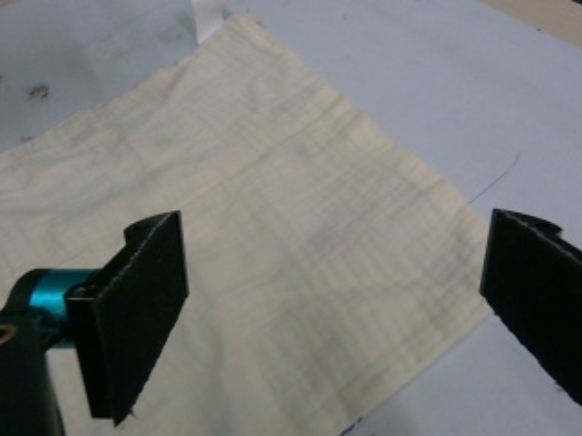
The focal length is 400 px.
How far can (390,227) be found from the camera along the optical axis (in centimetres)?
21.8

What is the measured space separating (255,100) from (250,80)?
23 mm

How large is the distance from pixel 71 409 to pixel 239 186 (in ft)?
0.474

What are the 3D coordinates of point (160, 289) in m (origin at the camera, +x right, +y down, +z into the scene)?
(-0.029, 0.016, 0.088)

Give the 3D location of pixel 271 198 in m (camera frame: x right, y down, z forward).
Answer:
(-0.011, -0.011, 0.238)

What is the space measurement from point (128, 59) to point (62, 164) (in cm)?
11.5

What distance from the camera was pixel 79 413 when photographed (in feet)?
0.605

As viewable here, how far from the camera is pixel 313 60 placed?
0.303m

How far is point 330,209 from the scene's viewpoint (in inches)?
9.00

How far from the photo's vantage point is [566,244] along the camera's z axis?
79 mm

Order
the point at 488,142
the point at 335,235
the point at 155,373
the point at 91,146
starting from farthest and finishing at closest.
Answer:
the point at 91,146 > the point at 488,142 > the point at 335,235 > the point at 155,373

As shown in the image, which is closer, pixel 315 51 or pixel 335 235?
pixel 335 235

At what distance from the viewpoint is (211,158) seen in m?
0.261

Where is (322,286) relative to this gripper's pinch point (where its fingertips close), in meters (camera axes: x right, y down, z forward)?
(0.007, 0.029, 0.092)

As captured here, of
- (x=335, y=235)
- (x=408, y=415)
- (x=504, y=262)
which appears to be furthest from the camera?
(x=335, y=235)

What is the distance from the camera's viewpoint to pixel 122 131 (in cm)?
28.5

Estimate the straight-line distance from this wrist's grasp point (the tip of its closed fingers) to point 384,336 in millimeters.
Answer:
96

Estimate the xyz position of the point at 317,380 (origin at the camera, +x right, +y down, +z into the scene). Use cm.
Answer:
(1.2, 7.4, 18.0)

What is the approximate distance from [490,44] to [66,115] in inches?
12.80

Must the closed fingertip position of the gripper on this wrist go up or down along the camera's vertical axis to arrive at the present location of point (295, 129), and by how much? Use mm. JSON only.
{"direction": "up", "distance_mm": 66}

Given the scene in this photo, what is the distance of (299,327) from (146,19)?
32.4 centimetres

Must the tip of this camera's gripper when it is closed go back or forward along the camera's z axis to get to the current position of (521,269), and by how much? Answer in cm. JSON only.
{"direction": "back", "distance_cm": 2.5}

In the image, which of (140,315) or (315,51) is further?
(315,51)

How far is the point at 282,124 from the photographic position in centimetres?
27.0

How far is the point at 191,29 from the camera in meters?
0.345

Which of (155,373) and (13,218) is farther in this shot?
(13,218)

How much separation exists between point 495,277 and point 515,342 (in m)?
0.105
